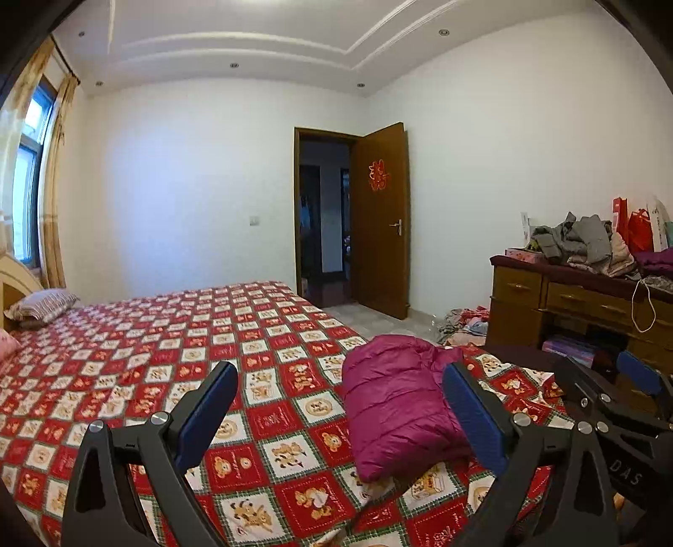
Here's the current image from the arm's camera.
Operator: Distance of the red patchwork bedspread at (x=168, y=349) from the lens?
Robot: 0.68 metres.
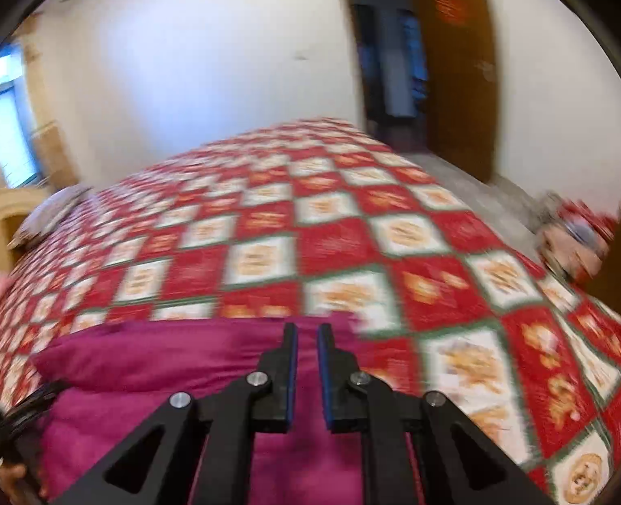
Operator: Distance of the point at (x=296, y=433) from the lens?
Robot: 0.13 metres.
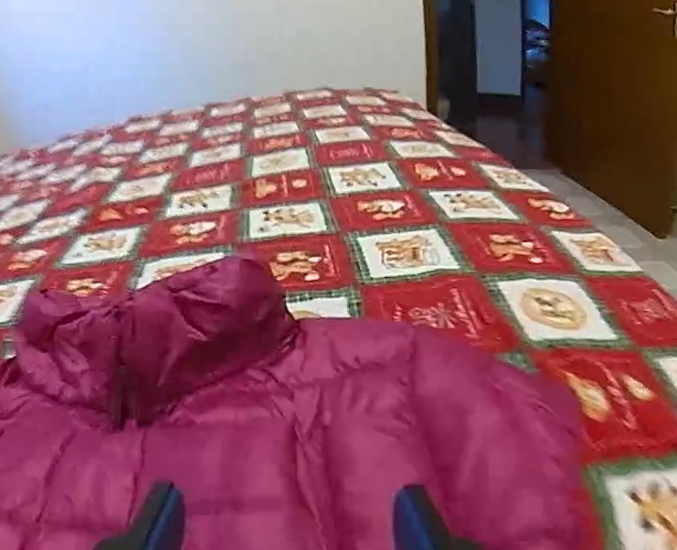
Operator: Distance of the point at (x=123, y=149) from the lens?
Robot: 0.87 metres.
